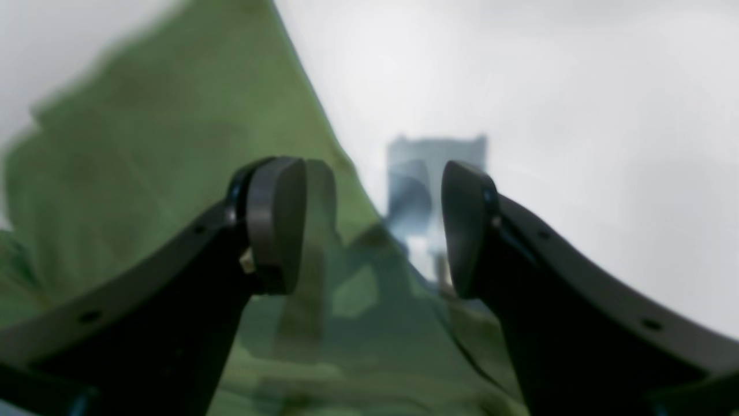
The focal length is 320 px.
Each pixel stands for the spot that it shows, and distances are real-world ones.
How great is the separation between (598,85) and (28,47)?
0.24 m

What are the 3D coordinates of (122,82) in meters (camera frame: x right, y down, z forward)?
(-0.110, -0.056, 0.139)

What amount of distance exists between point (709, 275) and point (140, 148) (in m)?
0.25

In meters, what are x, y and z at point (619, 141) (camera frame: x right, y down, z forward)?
(0.091, -0.025, 0.115)

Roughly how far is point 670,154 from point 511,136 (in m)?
0.06

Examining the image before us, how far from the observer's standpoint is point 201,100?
0.14 metres

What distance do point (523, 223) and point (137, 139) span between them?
0.16 m

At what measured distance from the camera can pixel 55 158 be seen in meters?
0.15

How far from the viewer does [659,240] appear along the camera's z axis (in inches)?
4.82

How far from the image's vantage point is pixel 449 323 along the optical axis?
0.463 ft

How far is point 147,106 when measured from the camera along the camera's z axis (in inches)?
5.53

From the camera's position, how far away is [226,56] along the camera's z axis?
0.13 metres

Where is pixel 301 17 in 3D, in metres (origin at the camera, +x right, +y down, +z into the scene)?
(-0.026, -0.072, 0.118)

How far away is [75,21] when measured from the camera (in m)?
0.13

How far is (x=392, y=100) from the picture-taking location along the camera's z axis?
12.2 cm

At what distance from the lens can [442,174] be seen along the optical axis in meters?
0.12

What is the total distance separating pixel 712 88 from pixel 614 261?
69mm

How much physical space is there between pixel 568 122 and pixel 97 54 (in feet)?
0.64
